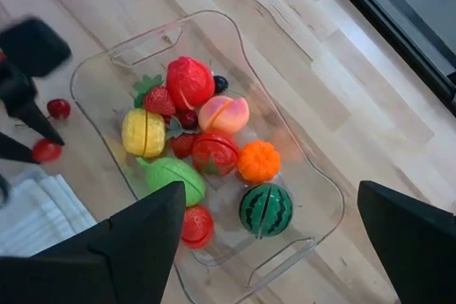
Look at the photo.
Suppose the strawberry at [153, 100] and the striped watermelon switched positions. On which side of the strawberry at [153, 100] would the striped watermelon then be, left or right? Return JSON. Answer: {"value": "left"}
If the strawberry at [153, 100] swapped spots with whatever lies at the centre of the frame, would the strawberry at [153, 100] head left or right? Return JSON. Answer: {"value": "right"}
